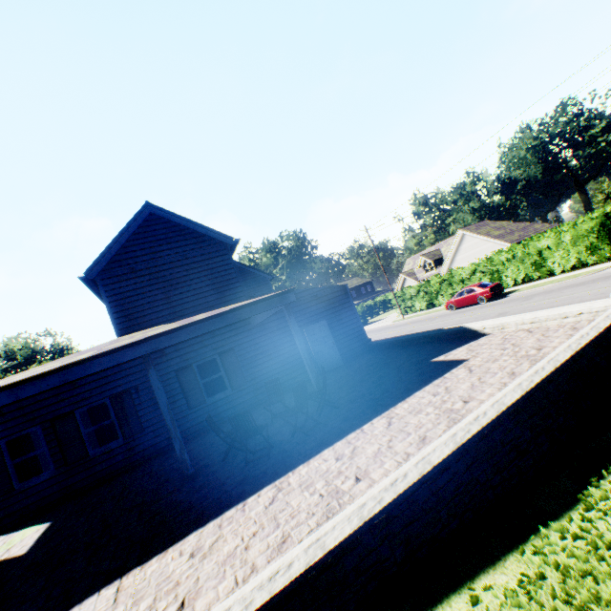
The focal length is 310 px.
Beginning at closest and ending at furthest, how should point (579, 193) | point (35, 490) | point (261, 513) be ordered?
1. point (261, 513)
2. point (35, 490)
3. point (579, 193)

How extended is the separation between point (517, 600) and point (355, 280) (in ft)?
254

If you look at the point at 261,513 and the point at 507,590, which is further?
the point at 261,513

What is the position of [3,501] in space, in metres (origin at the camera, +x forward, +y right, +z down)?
(9.33, -9.23, 5.99)

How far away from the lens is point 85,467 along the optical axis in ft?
33.6

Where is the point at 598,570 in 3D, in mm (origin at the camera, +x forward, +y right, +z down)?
(2625, 2514, 2276)

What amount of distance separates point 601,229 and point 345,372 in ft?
71.4

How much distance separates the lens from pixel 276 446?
707 cm

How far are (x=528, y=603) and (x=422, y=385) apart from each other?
4843 mm

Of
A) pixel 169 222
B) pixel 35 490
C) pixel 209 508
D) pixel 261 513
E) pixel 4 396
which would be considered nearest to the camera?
pixel 261 513

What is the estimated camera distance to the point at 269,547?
3.74 meters

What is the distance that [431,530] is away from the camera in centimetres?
343

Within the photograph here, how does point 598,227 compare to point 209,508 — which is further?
point 598,227

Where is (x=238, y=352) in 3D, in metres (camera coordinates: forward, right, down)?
(12.91, -2.84, 2.00)

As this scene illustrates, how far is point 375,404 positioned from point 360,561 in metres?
4.29

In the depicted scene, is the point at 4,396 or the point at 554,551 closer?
the point at 554,551

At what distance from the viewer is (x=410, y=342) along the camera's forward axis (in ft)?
41.1

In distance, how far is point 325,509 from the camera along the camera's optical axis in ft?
13.3

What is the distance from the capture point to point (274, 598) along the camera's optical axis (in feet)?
8.80

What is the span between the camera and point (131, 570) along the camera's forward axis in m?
4.43

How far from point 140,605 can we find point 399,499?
3.33 metres

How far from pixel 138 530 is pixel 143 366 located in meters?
6.87

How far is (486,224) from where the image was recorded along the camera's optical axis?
40.4m
